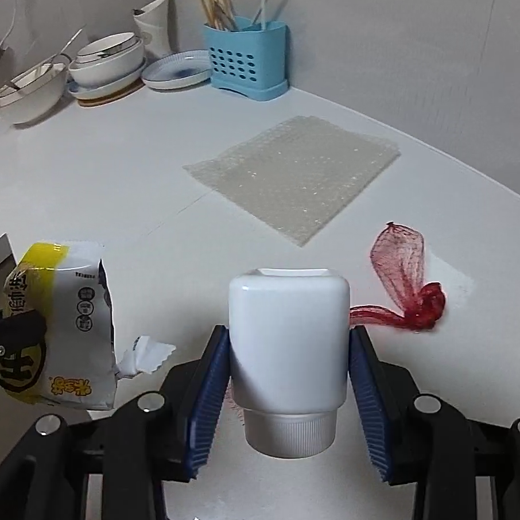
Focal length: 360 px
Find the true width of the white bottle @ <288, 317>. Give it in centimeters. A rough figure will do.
Just about 4 cm.
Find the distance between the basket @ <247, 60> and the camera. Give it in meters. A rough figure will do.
Looks like 0.53 m.
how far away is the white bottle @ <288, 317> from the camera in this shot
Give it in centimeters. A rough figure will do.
11 cm or so.
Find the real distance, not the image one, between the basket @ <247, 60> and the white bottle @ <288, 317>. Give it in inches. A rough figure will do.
22 in or so.
